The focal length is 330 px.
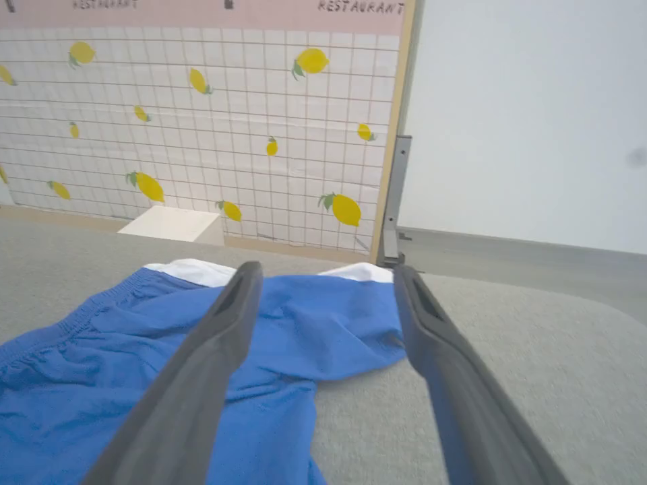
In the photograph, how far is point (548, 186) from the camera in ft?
3.172

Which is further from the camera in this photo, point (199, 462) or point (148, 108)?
point (148, 108)

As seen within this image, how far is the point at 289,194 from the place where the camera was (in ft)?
2.991

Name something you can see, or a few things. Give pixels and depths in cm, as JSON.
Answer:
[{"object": "garment", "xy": [119, 390], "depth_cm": 23.0}, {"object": "white wall", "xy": [571, 114], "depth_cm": 86.1}]

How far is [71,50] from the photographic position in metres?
0.798

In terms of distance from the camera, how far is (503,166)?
958 millimetres

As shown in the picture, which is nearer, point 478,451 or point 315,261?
point 478,451

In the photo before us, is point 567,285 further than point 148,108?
Yes

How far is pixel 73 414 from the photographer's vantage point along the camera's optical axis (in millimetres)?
211

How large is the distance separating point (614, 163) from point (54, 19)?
1.508 m

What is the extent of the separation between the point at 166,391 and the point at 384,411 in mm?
223

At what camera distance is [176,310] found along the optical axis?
28.7cm

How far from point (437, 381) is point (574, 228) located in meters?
1.205

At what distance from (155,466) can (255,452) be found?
0.620 feet

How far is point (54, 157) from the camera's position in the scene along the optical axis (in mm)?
980

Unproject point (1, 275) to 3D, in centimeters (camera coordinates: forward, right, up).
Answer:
(35.7, -36.8, -3.7)

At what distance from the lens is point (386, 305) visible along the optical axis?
30.2 cm

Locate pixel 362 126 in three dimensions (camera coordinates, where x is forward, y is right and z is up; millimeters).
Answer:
(785, 94, 274)
